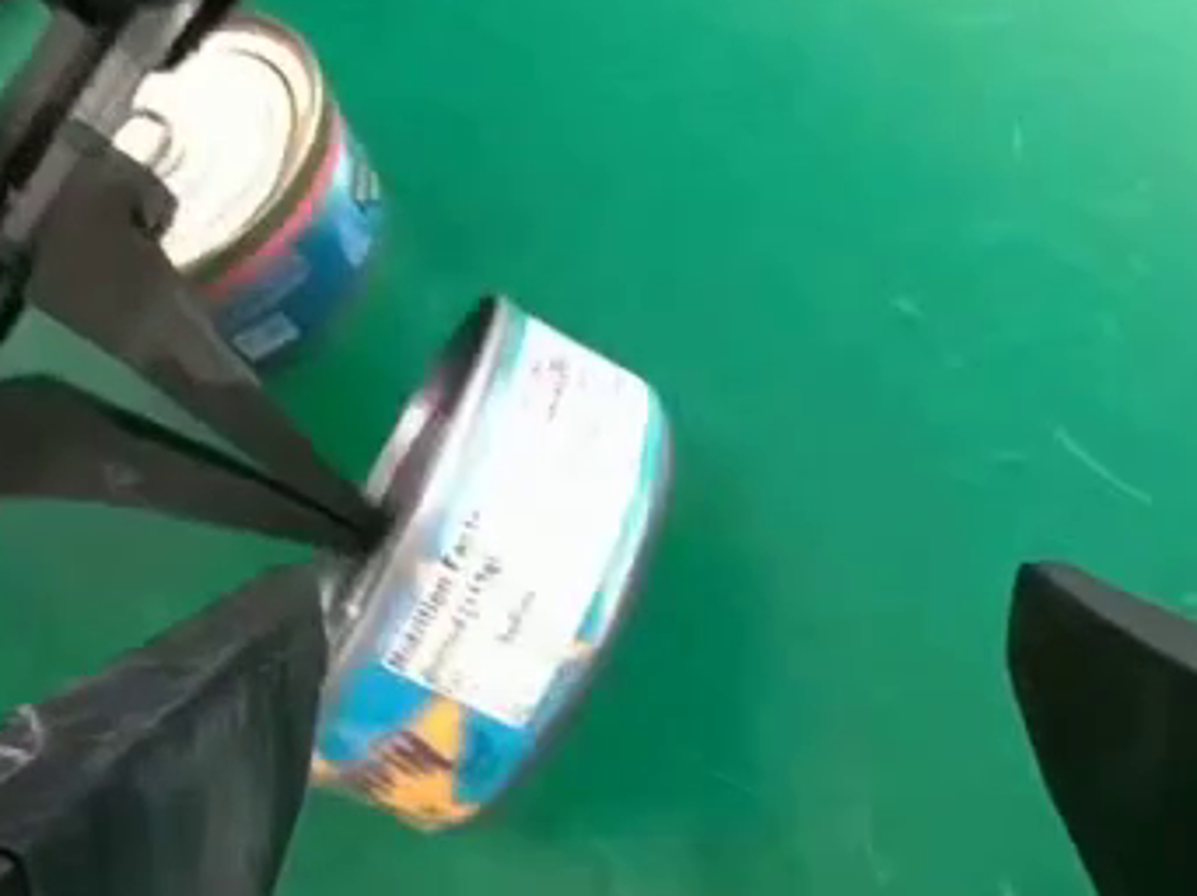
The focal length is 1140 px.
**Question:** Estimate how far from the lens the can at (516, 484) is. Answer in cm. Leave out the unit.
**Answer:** 18

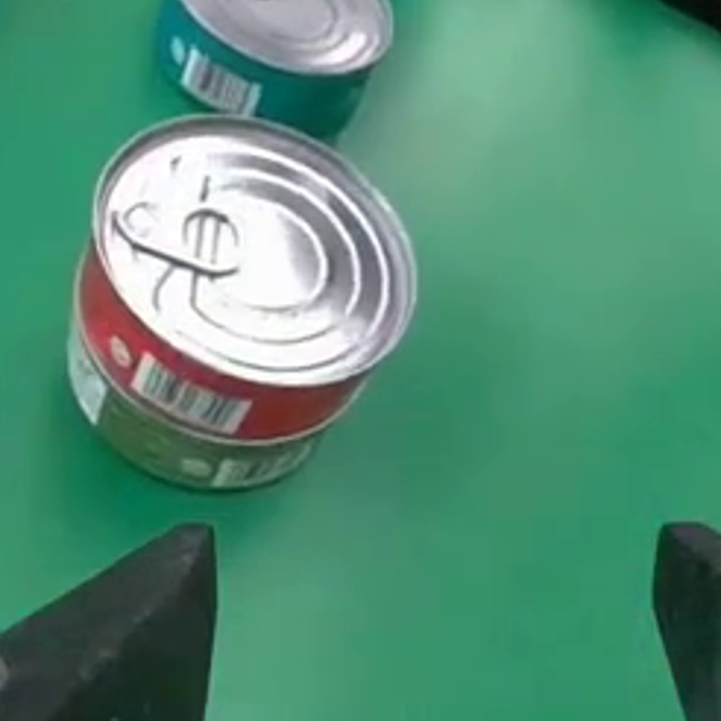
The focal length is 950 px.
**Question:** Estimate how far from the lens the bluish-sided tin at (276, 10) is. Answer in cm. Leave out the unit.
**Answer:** 34

